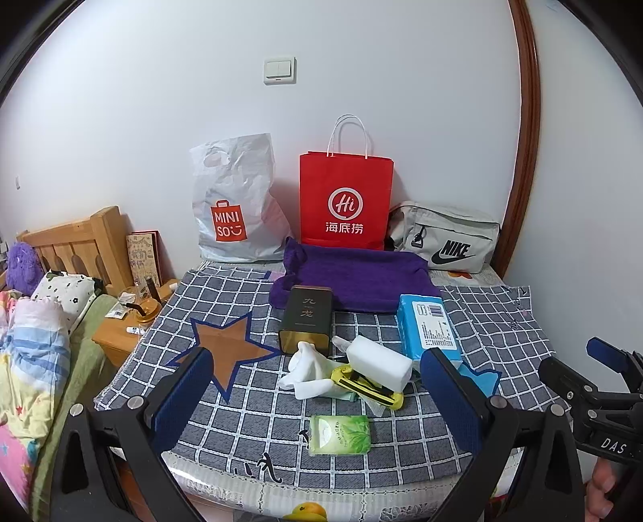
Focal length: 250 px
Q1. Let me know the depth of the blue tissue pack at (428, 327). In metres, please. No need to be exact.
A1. 0.38

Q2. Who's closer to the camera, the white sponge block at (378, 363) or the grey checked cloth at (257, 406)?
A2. white sponge block

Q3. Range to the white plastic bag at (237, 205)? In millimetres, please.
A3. 517

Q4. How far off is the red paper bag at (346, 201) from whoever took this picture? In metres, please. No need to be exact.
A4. 0.59

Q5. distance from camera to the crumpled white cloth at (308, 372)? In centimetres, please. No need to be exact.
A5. 31

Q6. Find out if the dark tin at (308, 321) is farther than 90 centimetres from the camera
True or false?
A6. false

